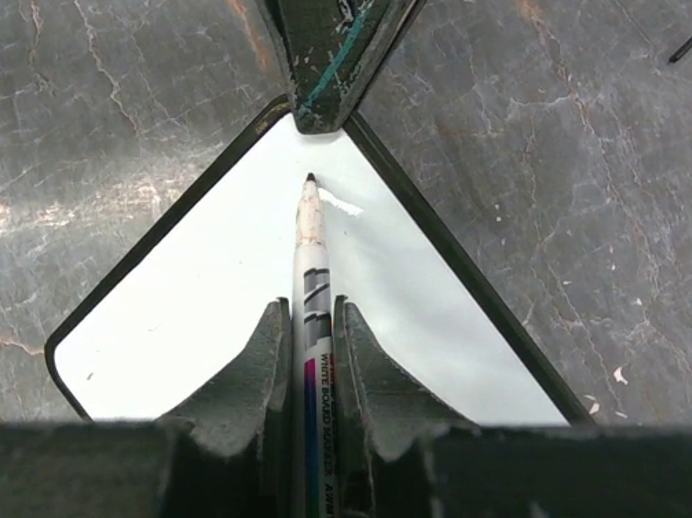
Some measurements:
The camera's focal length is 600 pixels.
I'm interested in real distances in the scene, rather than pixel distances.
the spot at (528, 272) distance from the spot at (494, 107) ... 10 cm
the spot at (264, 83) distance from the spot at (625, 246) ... 24 cm
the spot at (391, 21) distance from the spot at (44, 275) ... 25 cm
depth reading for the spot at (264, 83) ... 34 cm
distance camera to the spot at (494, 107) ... 36 cm
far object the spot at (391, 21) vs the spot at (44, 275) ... the spot at (44, 275)
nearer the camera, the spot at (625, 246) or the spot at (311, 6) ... the spot at (311, 6)
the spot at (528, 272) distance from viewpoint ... 36 cm
